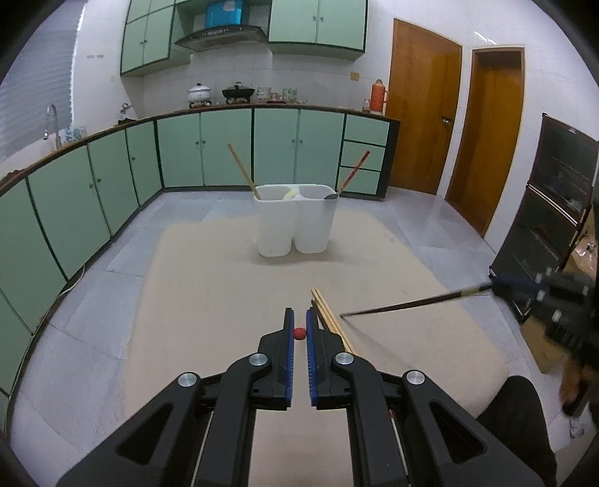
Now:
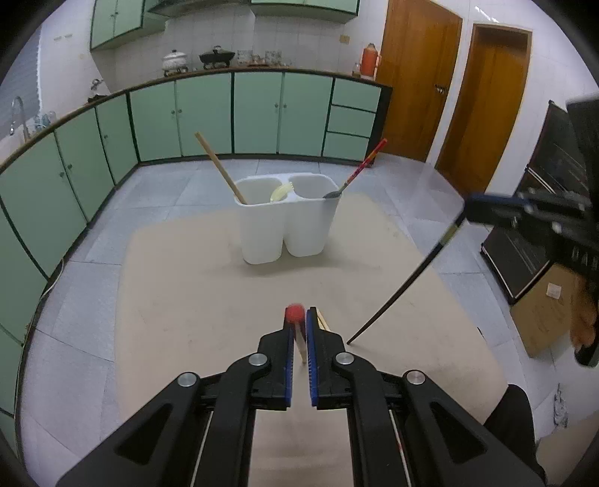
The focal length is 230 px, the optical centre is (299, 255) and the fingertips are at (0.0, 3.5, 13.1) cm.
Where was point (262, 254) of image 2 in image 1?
[274, 247]
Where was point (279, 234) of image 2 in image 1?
[288, 231]
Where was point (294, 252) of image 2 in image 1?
[301, 249]
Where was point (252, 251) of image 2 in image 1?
[266, 243]
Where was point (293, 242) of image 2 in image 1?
[300, 240]
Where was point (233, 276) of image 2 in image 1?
[249, 264]
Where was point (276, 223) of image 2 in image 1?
[286, 219]
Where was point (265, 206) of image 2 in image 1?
[277, 203]
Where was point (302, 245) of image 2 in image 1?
[307, 242]
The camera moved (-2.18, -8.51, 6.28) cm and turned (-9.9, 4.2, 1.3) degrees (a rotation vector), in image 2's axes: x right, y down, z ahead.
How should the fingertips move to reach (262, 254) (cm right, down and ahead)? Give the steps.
In image 1: (274, 247)
Lens distortion: small
With the camera's turn undone = (274, 247) rotated by (9.9, -4.2, -1.3) degrees = (255, 207)
Shift in y = 207 - 254 = -47 px
Pixels from centre = 207 - 255 = -48 px
Depth = (focal length * move down - pixels from centre * move ahead) / shift = (230 * (-8.51) - (-48) * 6.28) / (-47) = (-1957.3 - (-301.44)) / (-47) = -1655.86 / (-47) = 35.2 cm
Right of the camera = (x - centre x) * depth / focal length = (262 - 299) * 35.2 / 230 = -5.7 cm
Down from the camera = (y - centre y) * depth / focal length = (254 - 255) * 35.2 / 230 = -0.2 cm
From the fingertips = (right, down, depth) - fingertips = (-5.7, -0.2, 35.2) - (0.0, 3.5, 13.1) = (-5.7, -3.7, 22.1) cm
Would the fingertips close on that exact spot? no
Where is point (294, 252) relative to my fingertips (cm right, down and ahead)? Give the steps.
In image 1: (301, 249)
Lens distortion: small
With the camera's turn undone = (301, 249) rotated by (9.9, -4.2, -1.3) degrees = (283, 209)
Shift in y = 209 - 252 = -43 px
Pixels from centre = 209 - 255 = -46 px
Depth = (focal length * move down - pixels from centre * move ahead) / shift = (230 * (-8.51) - (-46) * 6.28) / (-43) = (-1957.3 - (-288.88)) / (-43) = -1668.42 / (-43) = 38.8 cm
Right of the camera = (x - centre x) * depth / focal length = (294 - 299) * 38.8 / 230 = -0.8 cm
Down from the camera = (y - centre y) * depth / focal length = (252 - 255) * 38.8 / 230 = -0.5 cm
From the fingertips = (right, down, depth) - fingertips = (-0.8, -0.5, 38.8) - (0.0, 3.5, 13.1) = (-0.8, -4.0, 25.7) cm
Would the fingertips close on that exact spot? no
